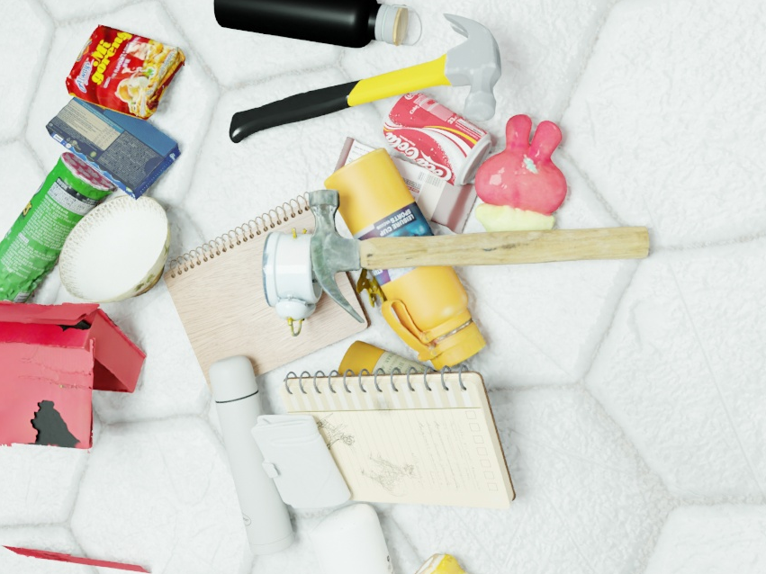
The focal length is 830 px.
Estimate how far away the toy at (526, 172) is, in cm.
84.2
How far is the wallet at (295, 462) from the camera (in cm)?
89.8
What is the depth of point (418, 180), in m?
0.895
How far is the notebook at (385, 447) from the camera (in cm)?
85.8
